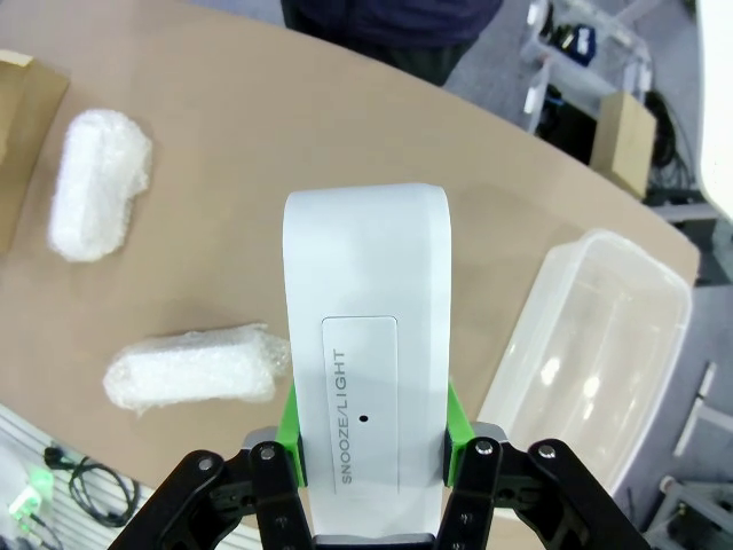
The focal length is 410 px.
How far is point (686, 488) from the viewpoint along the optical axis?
4.986 ft

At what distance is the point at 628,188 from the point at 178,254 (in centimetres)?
140.7

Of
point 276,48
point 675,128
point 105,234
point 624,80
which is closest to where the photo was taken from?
point 105,234

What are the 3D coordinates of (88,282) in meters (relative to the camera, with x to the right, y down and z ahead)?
(-0.333, -0.002, 0.424)

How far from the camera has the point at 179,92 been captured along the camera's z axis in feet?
1.36

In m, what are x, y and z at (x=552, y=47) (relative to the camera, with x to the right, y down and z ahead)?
(0.715, -0.911, 1.322)

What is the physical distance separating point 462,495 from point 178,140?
461mm

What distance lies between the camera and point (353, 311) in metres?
0.11

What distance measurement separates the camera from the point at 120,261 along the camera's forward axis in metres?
0.43

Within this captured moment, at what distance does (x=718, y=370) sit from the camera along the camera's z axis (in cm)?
162.6

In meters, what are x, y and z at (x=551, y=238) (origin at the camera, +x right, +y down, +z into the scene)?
(0.229, -0.056, 0.484)

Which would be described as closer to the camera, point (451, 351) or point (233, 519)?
point (233, 519)

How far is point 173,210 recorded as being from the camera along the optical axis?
16.92 inches

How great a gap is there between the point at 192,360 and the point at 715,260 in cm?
147.4

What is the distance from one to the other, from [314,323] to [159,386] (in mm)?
339

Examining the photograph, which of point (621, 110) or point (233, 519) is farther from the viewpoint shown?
point (621, 110)

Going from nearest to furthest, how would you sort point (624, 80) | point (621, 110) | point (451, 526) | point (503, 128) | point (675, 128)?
point (451, 526)
point (503, 128)
point (621, 110)
point (624, 80)
point (675, 128)

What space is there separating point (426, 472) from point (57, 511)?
2.833ft

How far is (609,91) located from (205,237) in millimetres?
1533

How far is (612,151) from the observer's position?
120.5cm

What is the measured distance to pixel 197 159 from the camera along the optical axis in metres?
0.43

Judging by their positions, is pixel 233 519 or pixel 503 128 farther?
pixel 503 128

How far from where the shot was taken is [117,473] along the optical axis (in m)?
0.58
